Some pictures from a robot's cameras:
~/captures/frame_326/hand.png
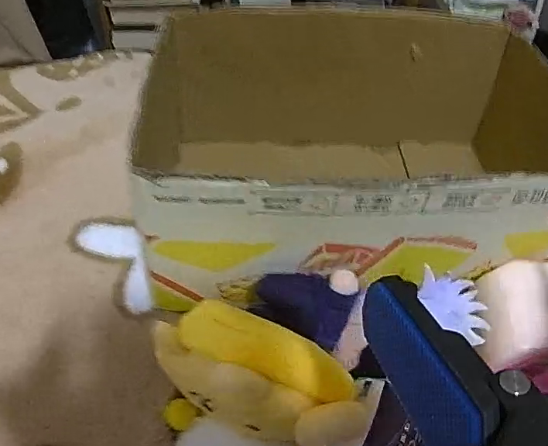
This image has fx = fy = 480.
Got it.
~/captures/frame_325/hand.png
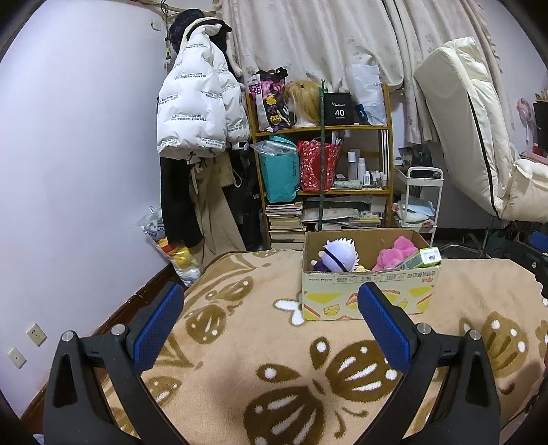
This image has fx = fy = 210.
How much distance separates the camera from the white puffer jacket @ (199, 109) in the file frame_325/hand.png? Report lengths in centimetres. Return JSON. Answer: {"value_cm": 68.9}
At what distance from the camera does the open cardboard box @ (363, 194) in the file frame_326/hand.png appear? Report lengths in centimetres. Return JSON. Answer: {"value_cm": 19.3}
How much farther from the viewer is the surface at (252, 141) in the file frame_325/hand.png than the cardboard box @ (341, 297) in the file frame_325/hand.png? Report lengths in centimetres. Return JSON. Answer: {"value_cm": 70.3}
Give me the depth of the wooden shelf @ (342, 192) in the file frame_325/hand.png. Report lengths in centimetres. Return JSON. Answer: {"value_cm": 101.5}
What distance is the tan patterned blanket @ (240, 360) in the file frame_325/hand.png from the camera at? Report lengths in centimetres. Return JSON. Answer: {"value_cm": 28.3}
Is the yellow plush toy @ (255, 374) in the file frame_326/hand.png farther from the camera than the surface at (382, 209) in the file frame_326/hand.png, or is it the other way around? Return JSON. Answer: {"value": "surface at (382, 209) in the file frame_326/hand.png"}
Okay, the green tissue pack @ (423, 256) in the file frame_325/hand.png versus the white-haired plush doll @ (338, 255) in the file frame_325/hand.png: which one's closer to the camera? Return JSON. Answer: {"value": "green tissue pack"}
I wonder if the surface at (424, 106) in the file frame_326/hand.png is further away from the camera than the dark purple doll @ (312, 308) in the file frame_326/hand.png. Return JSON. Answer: {"value": true}
